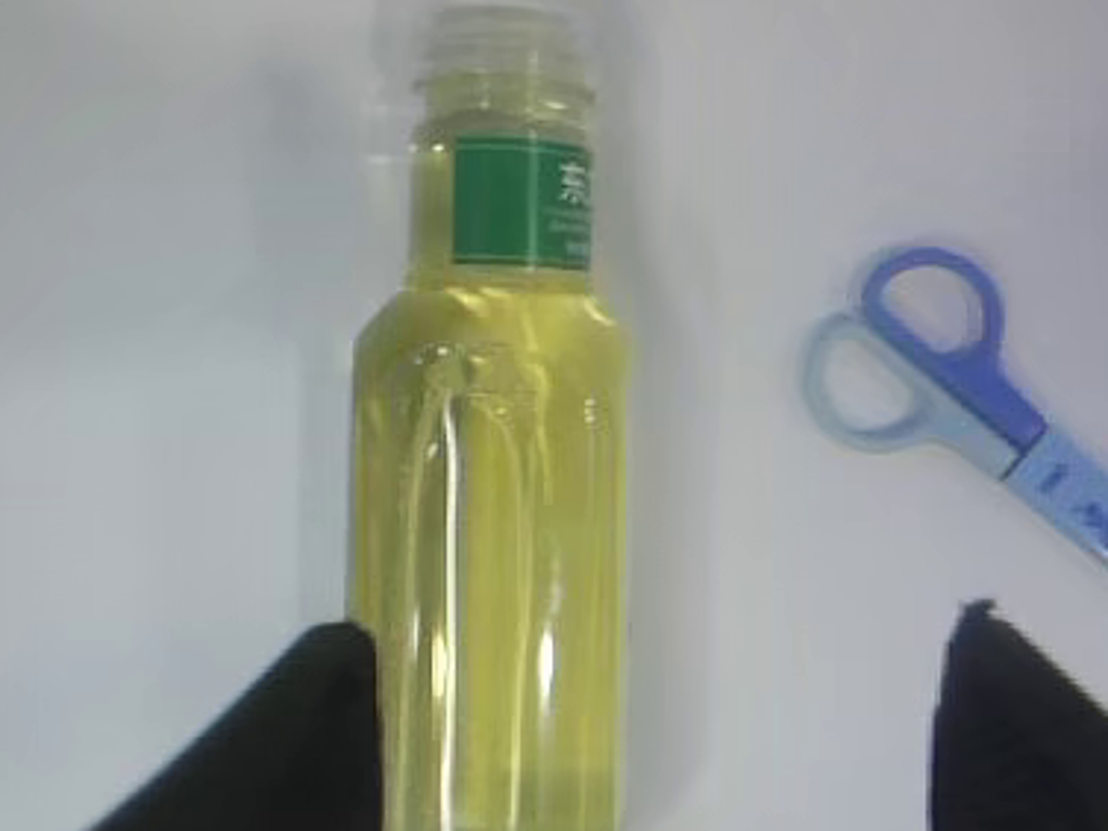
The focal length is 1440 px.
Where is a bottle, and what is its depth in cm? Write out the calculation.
Position in the image: (495, 565)
Edge pixels: (351, 477), (624, 479)
Span in the image = √((624 − 351)² + (479 − 477)²) = 273 px
Real span ≈ 5.7 cm
Distance from the camera = focal length × real span / span in the image = 1440 × 5.7 / 273 = 30.1 cm
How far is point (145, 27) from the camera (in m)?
0.351
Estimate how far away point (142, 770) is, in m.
0.352
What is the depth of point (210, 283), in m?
0.351
